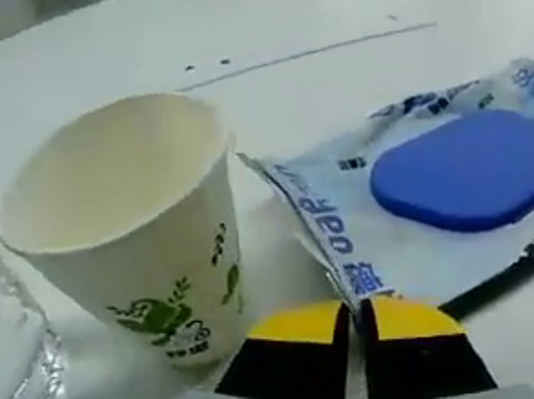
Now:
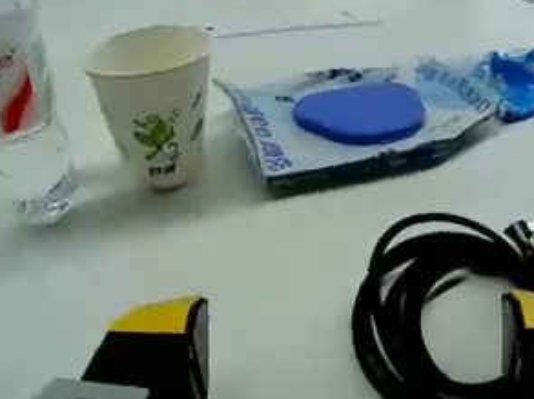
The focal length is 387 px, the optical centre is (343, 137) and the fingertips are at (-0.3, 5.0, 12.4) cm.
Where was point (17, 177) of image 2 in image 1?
out of view
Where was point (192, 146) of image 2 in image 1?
[227, 310]
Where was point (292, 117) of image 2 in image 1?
[372, 195]
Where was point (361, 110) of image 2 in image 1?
[471, 170]
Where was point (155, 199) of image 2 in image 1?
[188, 378]
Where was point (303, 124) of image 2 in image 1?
[392, 207]
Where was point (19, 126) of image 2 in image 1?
out of view
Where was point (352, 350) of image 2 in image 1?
out of view
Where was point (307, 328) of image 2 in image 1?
out of view
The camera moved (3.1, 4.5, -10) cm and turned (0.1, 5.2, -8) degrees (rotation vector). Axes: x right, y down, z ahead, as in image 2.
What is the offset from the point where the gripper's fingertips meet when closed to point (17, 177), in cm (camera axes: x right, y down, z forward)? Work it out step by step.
Match in image 1: out of view, so can't triangulate
Depth by eye ≈ 14.8 cm
Right of the camera ≈ -17.2 cm
Down from the camera ≈ 2.1 cm
Offset = (right, down, depth) − fingertips = (-17.2, 2.1, 14.8) − (-0.3, 5.0, 12.4) = (-16.9, -2.9, 2.4) cm
Would closing now pinch that exact spot? no
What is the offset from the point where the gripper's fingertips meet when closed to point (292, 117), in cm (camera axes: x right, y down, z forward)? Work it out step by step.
Match in image 1: (372, 195)
Lens distortion: small
With the camera's turn undone = (372, 195) rotated by (-0.1, -5.2, 8) degrees = (329, 197)
Disparity in y = 197 − 117 = 80 px
Pixels from centre = 197 − 137 = 60 px
Depth = (focal length × move down − pixels from centre × move ahead) / disparity = (387 × 4.5 − 60 × (-10)) / 80 = (1741.5 − (-600)) / 80 = 2341.5 / 80 = 29.3 cm
Right of the camera = (x − centre x) × depth / focal length = (292 − 343) × 29.3 / 387 = -3.9 cm
Down from the camera = (y − centre y) × depth / focal length = (117 − 137) × 29.3 / 387 = -1.5 cm
Offset = (right, down, depth) − fingertips = (-3.9, -1.5, 29.3) − (-0.3, 5.0, 12.4) = (-3.6, -6.5, 16.9) cm
Would closing now pinch that exact spot? no
